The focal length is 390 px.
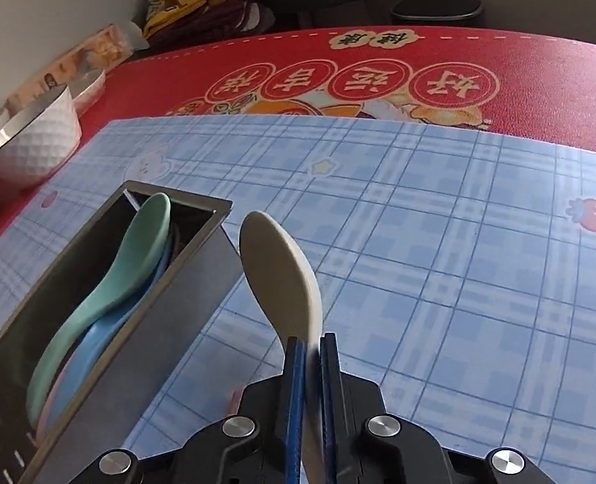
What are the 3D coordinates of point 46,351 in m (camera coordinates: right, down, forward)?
(-0.131, 0.055, 0.168)

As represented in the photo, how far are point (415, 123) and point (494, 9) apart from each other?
92.4 centimetres

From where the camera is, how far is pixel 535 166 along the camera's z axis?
19.0 centimetres

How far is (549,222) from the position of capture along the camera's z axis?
164mm

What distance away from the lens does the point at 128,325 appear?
0.14 meters

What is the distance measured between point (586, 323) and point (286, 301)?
122mm

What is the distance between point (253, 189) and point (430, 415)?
0.17 meters

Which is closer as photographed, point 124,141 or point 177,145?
point 177,145

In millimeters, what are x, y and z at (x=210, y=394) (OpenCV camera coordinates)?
(-38, 65, 159)

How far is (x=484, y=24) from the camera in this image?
80.2 cm

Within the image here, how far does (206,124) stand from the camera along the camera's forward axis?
1.093ft

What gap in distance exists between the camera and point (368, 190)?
216 millimetres

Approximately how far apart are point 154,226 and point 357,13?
1.03 meters

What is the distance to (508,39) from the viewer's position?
1.014ft

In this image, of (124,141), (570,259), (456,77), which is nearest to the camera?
(570,259)

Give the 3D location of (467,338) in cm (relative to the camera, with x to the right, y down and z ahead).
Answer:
(6.7, 3.8, 14.2)

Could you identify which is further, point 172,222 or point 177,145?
point 177,145

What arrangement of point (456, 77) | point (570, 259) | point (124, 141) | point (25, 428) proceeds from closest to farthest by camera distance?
point (570, 259) < point (25, 428) < point (456, 77) < point (124, 141)

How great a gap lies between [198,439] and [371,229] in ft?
0.47

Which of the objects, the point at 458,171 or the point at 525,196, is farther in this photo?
the point at 458,171

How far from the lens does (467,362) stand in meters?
0.14

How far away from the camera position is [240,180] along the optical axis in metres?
0.26

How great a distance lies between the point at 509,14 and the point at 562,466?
1.11 meters
